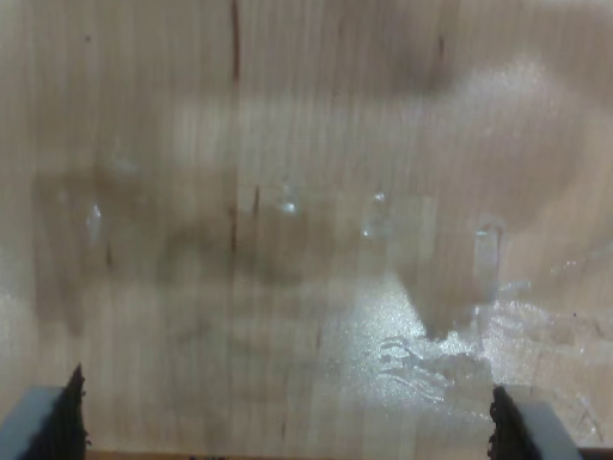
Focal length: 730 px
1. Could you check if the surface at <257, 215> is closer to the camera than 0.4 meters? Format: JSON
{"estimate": true}
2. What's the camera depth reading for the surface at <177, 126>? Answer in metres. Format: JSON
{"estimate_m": 0.154}
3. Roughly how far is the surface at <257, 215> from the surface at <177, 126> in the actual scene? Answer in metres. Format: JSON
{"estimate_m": 0.026}
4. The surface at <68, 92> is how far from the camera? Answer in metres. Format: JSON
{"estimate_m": 0.150}
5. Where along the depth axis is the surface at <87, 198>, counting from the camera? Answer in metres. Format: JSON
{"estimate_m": 0.158}
